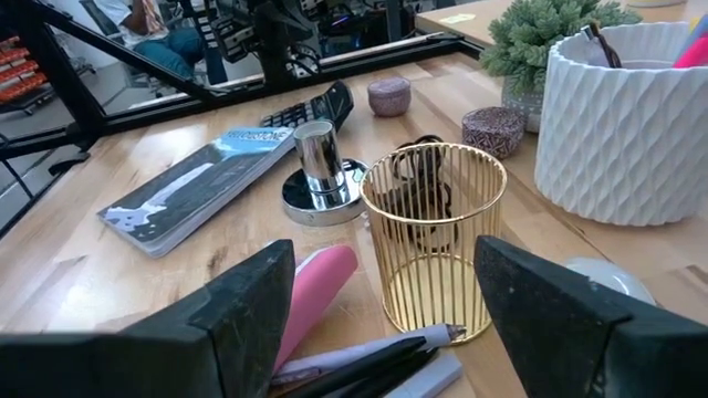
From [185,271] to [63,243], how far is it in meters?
0.190

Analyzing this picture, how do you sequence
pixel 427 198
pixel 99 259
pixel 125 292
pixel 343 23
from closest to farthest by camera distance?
pixel 427 198, pixel 125 292, pixel 99 259, pixel 343 23

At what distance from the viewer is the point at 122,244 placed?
37.6 cm

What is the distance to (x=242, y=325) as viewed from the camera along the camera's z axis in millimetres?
69

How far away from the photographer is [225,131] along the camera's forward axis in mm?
592

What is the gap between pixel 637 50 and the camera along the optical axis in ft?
0.926

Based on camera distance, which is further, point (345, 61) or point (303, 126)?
point (345, 61)

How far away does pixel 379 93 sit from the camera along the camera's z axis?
1.630ft

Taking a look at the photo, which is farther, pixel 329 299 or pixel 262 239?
pixel 262 239

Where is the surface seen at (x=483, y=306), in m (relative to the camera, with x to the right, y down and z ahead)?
(0.082, 0.067, 0.222)

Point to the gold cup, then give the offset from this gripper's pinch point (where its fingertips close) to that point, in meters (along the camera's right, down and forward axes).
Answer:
(430, 239), offset (0.031, 0.002, 0.079)

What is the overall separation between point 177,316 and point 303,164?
0.930ft

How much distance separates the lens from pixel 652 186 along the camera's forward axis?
241 millimetres

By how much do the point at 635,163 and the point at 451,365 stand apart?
180 millimetres

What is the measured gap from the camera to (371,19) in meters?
2.755

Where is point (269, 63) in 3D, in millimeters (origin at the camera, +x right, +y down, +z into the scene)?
(-154, -254, 666)

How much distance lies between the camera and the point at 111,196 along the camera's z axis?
1.547 feet

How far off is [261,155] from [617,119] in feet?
1.115
